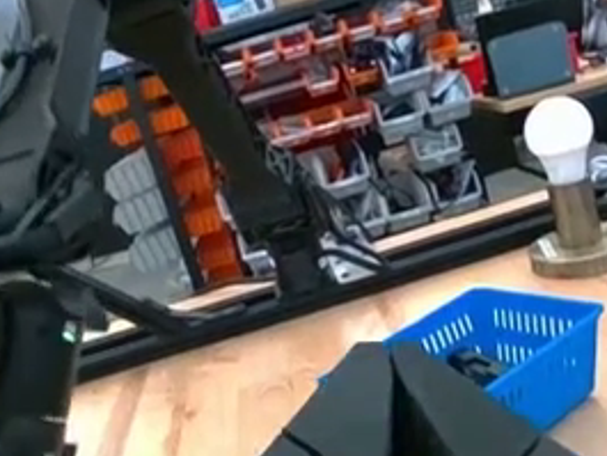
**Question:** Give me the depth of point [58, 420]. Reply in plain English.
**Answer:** Point [58, 420] sits 321 millimeters from the camera.

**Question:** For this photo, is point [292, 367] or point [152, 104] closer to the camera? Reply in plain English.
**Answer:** Checking point [292, 367] against point [152, 104], the one with less depth is point [292, 367].

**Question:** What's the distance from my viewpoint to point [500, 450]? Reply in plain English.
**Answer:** From the lens, point [500, 450] is about 70 millimeters away.

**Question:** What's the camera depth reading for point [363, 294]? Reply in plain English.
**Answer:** From the viewpoint of this photo, point [363, 294] is 751 millimeters away.

